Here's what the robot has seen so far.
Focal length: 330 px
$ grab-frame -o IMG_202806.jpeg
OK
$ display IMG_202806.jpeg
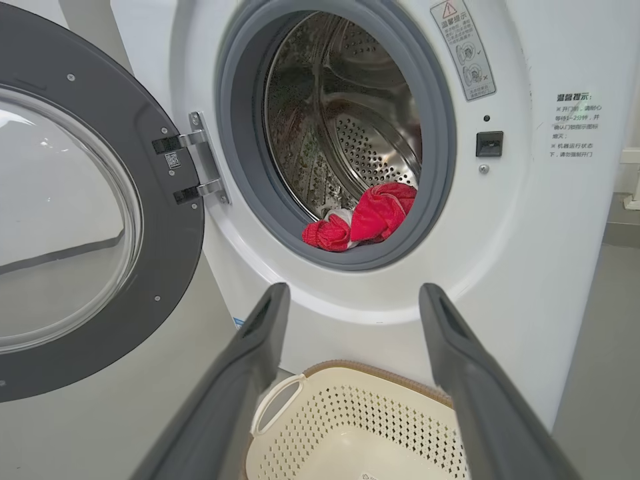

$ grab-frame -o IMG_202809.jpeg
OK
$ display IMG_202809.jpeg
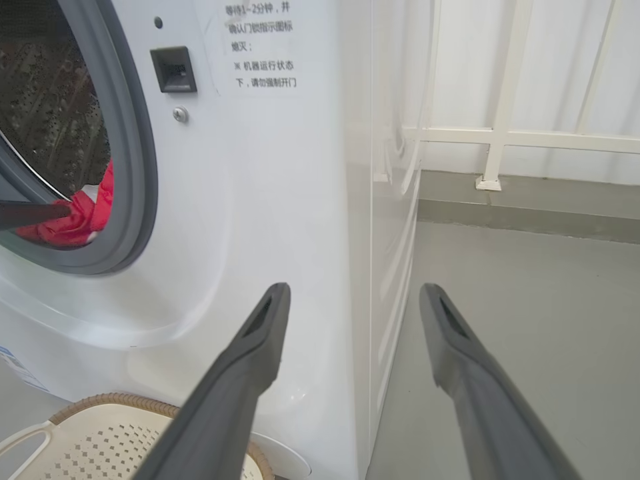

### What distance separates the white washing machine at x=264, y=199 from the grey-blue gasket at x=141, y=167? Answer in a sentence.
The vector from the white washing machine at x=264, y=199 to the grey-blue gasket at x=141, y=167 has a length of 9.8 cm.

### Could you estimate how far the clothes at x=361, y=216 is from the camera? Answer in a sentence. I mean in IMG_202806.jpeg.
The clothes at x=361, y=216 have a depth from the camera of 48.1 cm.

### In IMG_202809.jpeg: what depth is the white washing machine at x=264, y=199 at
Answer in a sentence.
The white washing machine at x=264, y=199 is at a depth of 18.2 cm.

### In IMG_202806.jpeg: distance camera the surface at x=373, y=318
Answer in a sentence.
The range from the camera to the surface at x=373, y=318 is 45.3 cm.

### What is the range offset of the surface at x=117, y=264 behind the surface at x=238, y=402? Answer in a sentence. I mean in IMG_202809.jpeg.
From the camera, the surface at x=117, y=264 is more distant than the surface at x=238, y=402 by 22.5 cm.

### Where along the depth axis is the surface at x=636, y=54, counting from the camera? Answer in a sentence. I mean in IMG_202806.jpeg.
The camera sees the surface at x=636, y=54 at a depth of 19.4 cm.

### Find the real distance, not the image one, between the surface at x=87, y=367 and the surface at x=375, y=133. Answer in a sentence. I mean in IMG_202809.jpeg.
The segment joining the surface at x=87, y=367 and the surface at x=375, y=133 has a length of 43.0 cm.

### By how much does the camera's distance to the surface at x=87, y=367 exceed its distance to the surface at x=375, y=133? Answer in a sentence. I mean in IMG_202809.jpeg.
The range offset of the surface at x=87, y=367 beyond the surface at x=375, y=133 is 20.1 cm.

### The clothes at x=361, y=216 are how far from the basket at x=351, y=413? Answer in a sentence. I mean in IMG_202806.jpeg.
The distance separating the basket at x=351, y=413 and the clothes at x=361, y=216 is roughly 33.6 cm.

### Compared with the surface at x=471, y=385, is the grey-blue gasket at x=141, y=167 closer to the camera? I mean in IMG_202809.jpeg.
no

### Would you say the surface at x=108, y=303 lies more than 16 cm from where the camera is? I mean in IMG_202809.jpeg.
yes

